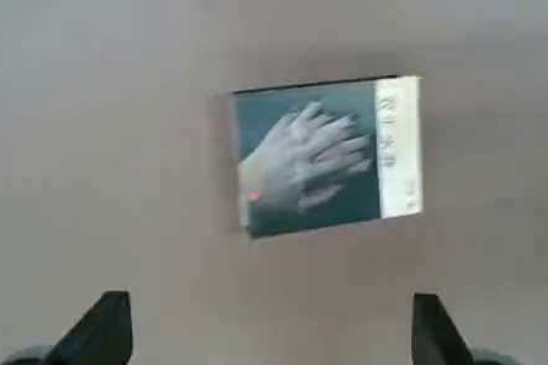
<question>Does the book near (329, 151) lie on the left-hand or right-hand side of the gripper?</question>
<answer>right</answer>
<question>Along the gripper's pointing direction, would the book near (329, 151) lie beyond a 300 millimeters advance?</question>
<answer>yes</answer>
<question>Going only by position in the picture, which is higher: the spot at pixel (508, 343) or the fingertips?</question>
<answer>the fingertips</answer>
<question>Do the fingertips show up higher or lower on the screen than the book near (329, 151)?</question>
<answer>lower</answer>
